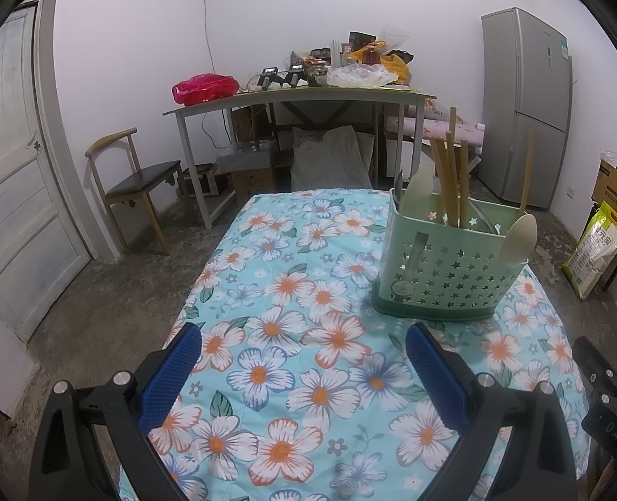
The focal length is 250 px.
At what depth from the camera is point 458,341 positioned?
24.7 centimetres

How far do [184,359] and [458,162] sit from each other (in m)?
0.20

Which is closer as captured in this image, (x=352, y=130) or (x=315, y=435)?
(x=315, y=435)

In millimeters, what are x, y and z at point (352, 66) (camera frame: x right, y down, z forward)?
(188, -762, 836)

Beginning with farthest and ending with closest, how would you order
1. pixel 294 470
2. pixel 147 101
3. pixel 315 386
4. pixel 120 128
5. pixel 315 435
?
1. pixel 147 101
2. pixel 120 128
3. pixel 315 386
4. pixel 315 435
5. pixel 294 470

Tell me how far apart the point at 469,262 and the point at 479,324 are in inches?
4.44

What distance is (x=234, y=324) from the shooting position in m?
0.28

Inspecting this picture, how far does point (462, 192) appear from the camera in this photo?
16.8 cm

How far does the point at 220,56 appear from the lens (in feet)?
5.75

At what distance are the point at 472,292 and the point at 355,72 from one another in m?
0.95

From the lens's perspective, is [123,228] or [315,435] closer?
[315,435]

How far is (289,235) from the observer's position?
0.42 meters

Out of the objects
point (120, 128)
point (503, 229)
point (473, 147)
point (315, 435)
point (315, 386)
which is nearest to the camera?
point (315, 435)

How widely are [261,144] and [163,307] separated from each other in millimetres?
997

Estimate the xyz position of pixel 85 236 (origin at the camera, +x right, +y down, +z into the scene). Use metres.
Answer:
(-1.414, -0.102, 1.143)

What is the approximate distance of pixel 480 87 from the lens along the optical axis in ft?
4.83

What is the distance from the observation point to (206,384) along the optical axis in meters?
0.22

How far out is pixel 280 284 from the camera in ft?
1.10

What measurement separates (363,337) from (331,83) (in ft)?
3.32

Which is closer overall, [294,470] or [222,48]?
[294,470]

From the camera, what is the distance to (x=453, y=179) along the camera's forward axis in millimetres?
160

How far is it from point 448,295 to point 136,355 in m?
1.01

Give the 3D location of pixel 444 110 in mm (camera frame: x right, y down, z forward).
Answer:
(1142, -1171, 1647)
